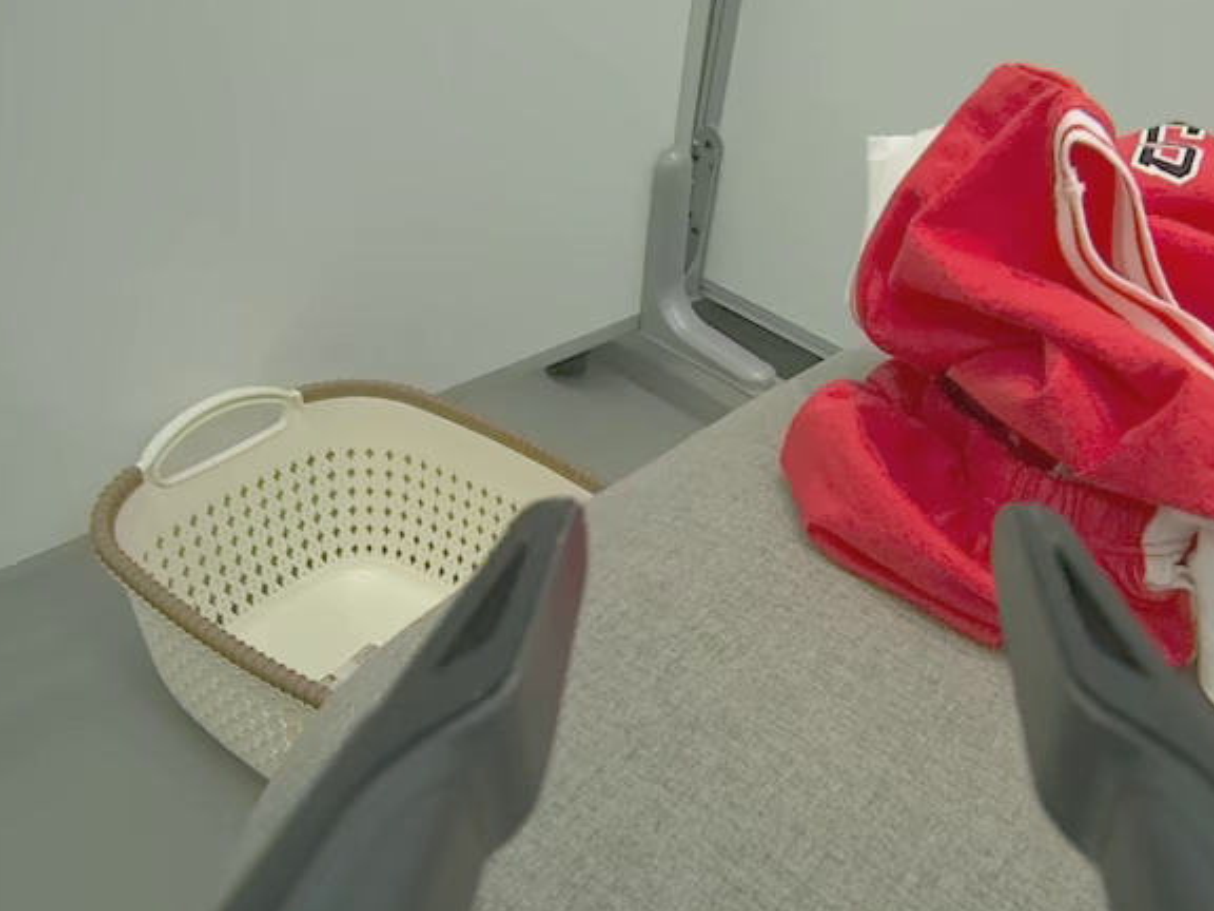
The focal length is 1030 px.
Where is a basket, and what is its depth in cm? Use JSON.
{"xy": [317, 566], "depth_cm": 73.6}
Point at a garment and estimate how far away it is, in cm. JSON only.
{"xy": [1183, 386], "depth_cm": 25.4}
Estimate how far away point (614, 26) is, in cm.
82.4
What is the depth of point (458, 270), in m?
0.801
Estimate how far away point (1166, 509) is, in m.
0.278
